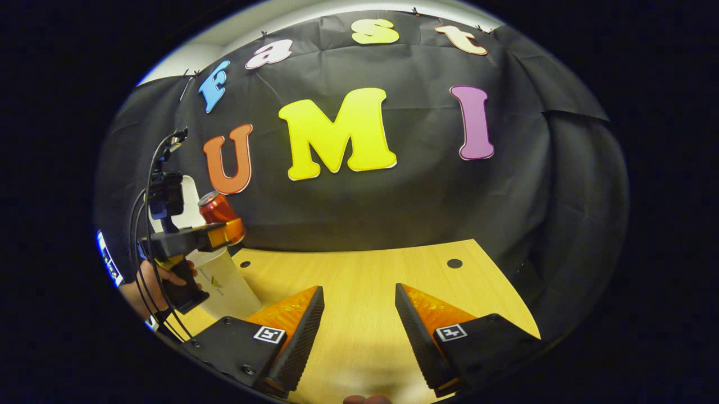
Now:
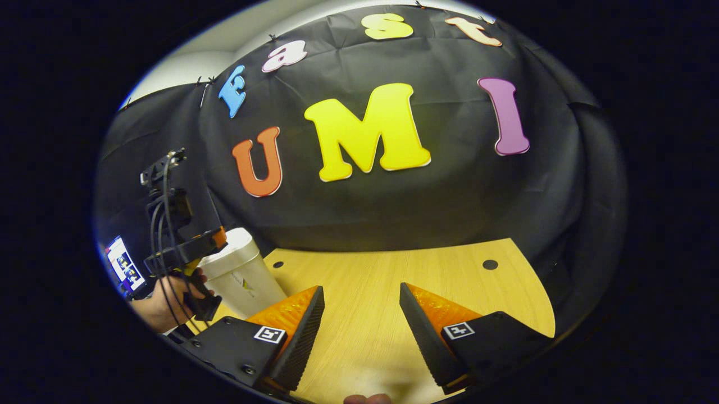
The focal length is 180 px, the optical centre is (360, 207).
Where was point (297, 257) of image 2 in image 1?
[264, 256]
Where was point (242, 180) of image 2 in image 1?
[211, 177]
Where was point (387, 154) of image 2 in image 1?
[355, 155]
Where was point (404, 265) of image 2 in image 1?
[370, 264]
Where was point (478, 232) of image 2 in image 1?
[442, 232]
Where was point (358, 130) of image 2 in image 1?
[329, 131]
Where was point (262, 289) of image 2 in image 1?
[231, 288]
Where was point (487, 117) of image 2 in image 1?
[454, 123]
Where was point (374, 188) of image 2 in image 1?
[340, 188]
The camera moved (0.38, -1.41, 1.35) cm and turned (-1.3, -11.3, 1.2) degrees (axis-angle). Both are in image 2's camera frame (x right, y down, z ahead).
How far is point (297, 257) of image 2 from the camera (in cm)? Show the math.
In image 1: (264, 256)
Lens distortion: too large to triangulate
Depth by eye ≈ 74.6 cm
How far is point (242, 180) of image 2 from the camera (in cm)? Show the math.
In image 1: (211, 177)
Lens distortion: too large to triangulate
Depth by eye ≈ 67.8 cm
